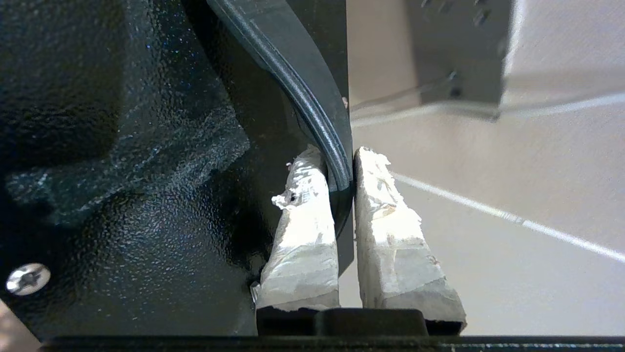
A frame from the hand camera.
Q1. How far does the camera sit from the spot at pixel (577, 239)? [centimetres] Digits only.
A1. 43.8

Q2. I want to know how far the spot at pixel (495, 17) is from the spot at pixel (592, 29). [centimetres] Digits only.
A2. 6.6

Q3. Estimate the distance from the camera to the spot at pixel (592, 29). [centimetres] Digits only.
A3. 23.4

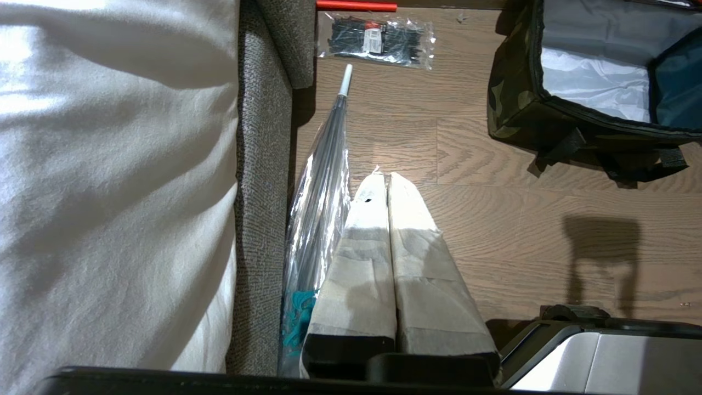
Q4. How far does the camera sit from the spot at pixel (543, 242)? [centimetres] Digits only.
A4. 64.1

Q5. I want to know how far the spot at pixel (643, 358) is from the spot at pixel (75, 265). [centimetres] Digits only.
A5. 52.9

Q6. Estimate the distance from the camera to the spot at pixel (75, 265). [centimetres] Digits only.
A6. 14.8

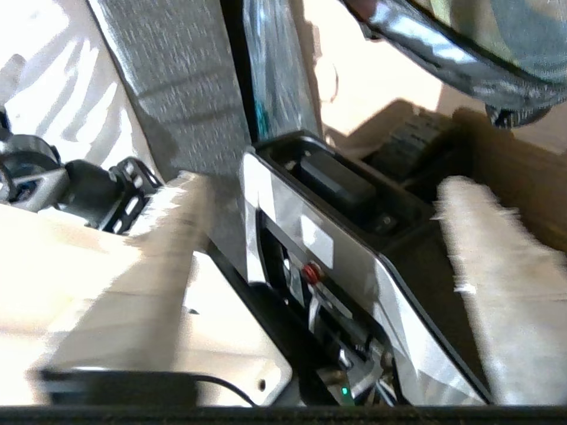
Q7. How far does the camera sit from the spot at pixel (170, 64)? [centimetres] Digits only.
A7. 70.3

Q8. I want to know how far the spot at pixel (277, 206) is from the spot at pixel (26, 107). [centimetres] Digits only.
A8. 47.4

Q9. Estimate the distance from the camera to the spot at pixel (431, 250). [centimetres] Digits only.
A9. 33.0

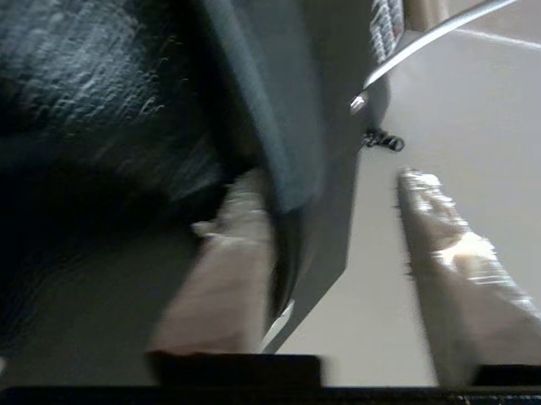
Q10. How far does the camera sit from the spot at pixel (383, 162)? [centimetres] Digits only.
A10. 43.1

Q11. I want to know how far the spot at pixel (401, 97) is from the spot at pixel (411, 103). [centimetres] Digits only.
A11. 1.6

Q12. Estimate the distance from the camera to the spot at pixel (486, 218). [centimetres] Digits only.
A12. 36.3

